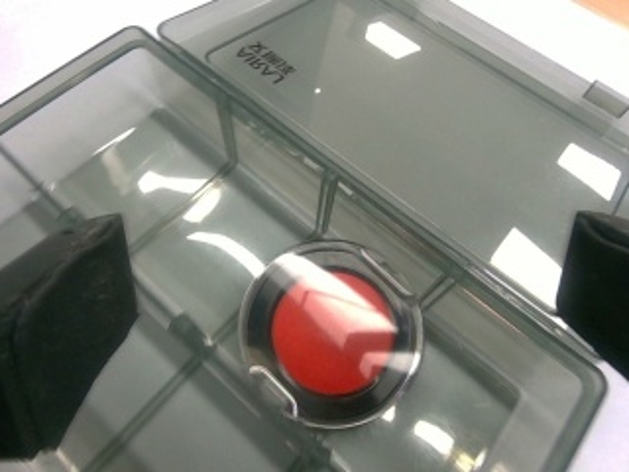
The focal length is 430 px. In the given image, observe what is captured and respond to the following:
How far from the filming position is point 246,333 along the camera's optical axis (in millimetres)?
151

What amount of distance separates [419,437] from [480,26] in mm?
202

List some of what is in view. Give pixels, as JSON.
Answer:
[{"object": "clear case", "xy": [337, 333]}]

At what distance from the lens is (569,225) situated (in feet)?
0.590

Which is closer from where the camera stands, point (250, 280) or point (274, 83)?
point (250, 280)

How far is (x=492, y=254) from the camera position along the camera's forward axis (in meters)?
0.172

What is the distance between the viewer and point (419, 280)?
0.514ft

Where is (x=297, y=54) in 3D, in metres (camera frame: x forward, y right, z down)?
(0.211, -0.008, -0.090)

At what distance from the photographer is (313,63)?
210 millimetres

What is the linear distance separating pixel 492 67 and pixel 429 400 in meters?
0.166

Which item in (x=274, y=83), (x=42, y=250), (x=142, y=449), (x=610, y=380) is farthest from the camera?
(x=274, y=83)

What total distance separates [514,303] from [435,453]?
2.19 inches

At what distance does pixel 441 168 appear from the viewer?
0.190 m

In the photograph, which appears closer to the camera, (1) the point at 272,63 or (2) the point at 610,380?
(2) the point at 610,380

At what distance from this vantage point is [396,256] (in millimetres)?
157

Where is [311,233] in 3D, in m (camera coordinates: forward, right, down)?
(0.170, -0.001, -0.001)

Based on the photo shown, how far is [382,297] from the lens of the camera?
0.158 metres
